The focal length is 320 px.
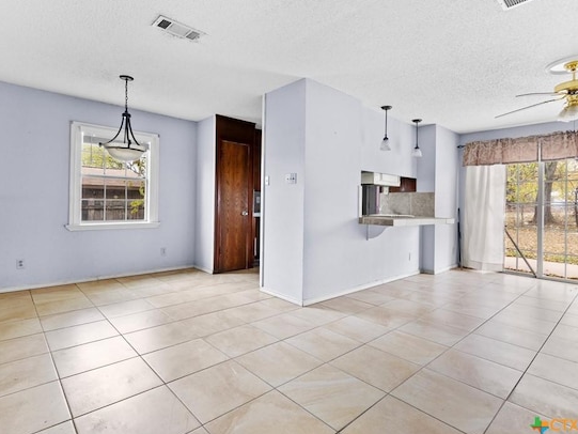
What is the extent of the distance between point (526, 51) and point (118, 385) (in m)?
4.30

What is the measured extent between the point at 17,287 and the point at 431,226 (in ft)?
20.5

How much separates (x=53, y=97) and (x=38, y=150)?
742mm

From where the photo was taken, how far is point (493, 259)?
591 cm

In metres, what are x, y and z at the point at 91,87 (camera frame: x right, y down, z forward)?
(-2.51, -1.65, 4.00)

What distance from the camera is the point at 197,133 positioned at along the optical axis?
5743 millimetres

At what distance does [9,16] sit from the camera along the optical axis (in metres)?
2.51

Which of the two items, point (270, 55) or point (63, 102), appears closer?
point (270, 55)

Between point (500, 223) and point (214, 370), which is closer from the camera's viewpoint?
point (214, 370)

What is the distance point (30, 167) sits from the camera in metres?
4.06

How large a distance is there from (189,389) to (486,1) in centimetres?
331

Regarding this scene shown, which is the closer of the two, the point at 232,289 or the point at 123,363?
the point at 123,363

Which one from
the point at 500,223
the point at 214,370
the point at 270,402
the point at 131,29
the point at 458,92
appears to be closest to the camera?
the point at 270,402

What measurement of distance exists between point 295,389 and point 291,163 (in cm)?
255

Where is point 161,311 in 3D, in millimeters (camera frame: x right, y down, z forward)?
(-1364, 1014, 3368)

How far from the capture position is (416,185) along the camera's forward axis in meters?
5.97

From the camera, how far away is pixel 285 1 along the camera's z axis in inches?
90.6

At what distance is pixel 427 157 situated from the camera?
5.79m

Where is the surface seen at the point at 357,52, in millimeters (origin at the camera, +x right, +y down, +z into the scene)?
(649, -1564, 3090)

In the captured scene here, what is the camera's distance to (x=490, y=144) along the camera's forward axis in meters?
5.89

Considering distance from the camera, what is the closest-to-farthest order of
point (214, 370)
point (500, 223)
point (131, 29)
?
point (214, 370)
point (131, 29)
point (500, 223)

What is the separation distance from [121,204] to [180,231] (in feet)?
3.41

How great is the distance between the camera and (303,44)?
2.91 m
